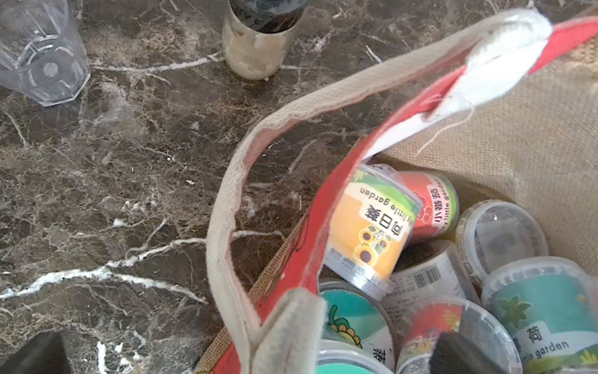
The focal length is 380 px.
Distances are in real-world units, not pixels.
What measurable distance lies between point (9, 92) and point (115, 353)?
232 millimetres

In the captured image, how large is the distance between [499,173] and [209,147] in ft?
0.78

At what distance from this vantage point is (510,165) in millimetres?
297

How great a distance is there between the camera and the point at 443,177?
1.104 feet

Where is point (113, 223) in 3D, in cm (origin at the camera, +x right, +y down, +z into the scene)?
(-16.1, 2.9, 31.3)

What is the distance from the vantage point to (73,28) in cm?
26.3

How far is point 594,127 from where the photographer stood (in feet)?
0.72

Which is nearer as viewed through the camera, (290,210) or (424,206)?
(424,206)

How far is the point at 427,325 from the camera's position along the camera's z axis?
254mm

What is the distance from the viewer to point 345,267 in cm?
24.4

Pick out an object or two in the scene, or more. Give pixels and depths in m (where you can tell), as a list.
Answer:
- clear drinking glass (14,33)
- black-topped shaker (265,1): 0.255 m

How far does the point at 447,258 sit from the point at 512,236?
2.73 inches

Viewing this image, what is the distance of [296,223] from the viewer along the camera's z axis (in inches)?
13.90

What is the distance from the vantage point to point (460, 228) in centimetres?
32.5

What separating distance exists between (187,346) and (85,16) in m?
0.30

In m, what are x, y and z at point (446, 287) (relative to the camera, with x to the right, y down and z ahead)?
(0.102, 0.065, 0.298)

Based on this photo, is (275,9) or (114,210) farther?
(114,210)

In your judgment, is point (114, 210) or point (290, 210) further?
point (290, 210)
